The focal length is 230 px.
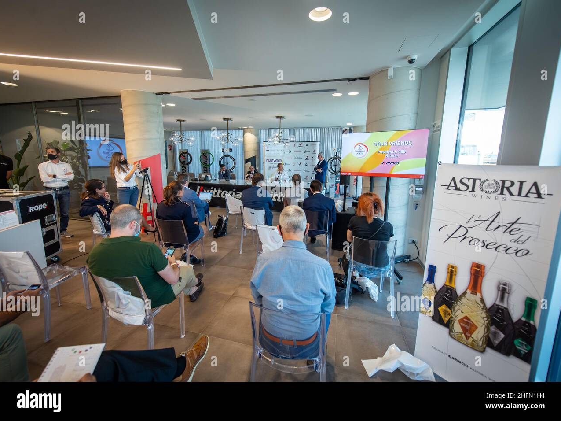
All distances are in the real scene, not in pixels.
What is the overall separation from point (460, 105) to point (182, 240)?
416 cm

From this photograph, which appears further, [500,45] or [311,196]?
[311,196]

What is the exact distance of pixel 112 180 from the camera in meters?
7.65

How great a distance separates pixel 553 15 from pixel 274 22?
210cm

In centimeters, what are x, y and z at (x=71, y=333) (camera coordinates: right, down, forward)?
(-192, 112, 214)

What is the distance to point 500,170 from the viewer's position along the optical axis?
55.9 inches

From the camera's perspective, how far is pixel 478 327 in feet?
4.97

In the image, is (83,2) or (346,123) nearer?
(83,2)

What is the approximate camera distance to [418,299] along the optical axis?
2.83m

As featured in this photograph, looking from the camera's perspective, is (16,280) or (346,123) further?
(346,123)

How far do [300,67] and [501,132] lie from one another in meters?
2.73

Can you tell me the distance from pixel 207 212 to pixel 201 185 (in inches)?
139

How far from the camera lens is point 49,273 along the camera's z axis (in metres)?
2.32

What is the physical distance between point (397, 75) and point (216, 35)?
2567 mm

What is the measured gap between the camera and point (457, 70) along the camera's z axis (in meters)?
3.11

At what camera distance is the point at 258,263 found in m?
1.47

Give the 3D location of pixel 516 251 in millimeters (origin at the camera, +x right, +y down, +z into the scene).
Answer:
(1376, 238, 1363)

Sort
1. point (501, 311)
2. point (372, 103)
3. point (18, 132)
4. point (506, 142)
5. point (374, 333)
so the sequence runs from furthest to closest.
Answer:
point (18, 132), point (372, 103), point (374, 333), point (506, 142), point (501, 311)

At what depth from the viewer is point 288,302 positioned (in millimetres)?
1370

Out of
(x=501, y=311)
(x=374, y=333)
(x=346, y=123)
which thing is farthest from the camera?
(x=346, y=123)

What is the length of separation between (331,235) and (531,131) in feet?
9.48

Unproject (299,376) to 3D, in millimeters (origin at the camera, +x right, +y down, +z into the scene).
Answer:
(146, 1255, 1769)

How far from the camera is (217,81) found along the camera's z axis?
4330 millimetres
